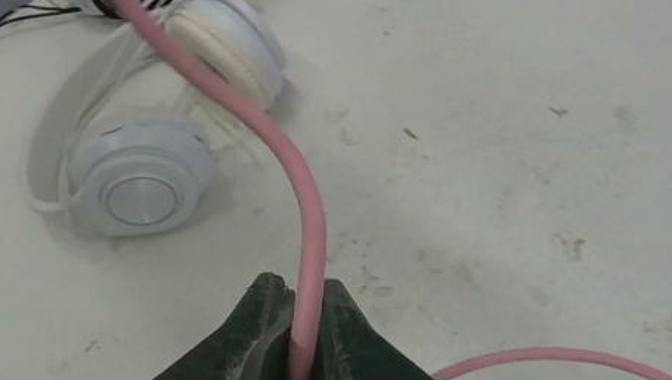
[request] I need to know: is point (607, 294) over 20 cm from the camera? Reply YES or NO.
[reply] YES.
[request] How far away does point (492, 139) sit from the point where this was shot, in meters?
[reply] Roughly 0.405 m.
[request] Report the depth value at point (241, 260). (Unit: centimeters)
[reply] Roughly 39.2 cm.
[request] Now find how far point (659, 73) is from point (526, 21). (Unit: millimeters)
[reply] Roughly 95 mm.
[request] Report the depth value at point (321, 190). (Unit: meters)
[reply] Roughly 0.410 m.
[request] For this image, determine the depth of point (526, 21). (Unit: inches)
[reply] Roughly 17.9 in.
